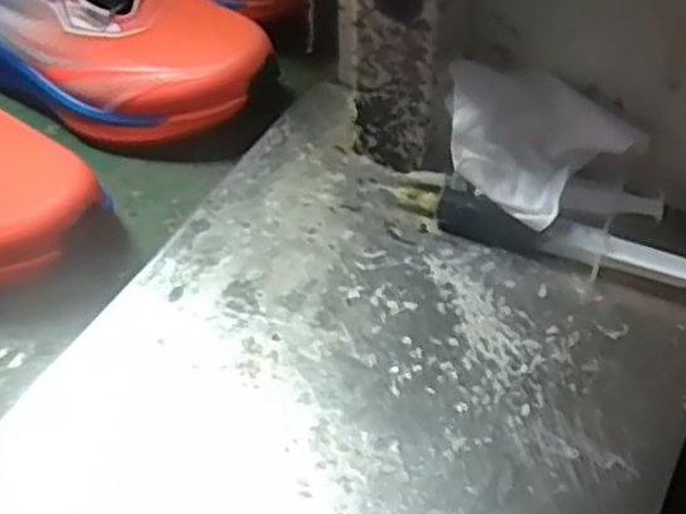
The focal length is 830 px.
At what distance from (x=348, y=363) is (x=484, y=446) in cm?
6.5

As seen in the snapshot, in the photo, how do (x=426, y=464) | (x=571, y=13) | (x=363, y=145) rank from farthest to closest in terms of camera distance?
(x=363, y=145), (x=571, y=13), (x=426, y=464)

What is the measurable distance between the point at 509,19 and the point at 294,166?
124 millimetres

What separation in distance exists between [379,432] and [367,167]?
144 mm

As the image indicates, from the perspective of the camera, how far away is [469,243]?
0.383m

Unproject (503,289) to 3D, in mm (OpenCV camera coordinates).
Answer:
(71, 15, 366)

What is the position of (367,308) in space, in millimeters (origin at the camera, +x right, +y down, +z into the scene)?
(10, 22, 359)

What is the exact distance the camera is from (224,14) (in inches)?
17.36

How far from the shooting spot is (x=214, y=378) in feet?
1.113

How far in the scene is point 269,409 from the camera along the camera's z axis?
329 mm

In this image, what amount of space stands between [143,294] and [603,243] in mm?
203

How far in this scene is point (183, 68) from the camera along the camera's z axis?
42.9 cm

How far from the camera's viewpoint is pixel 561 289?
0.366 meters

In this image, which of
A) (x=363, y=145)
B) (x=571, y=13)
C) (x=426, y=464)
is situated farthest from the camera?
(x=363, y=145)

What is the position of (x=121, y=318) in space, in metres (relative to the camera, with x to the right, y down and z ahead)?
(-0.095, 0.027, 0.361)

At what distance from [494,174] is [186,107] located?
16.7cm

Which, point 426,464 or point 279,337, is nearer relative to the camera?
point 426,464

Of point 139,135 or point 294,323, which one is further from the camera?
point 139,135

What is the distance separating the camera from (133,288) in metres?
0.371

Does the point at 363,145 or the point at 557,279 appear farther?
the point at 363,145

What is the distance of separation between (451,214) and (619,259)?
77 mm

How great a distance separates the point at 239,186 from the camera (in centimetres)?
40.7

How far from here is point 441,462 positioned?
314 mm
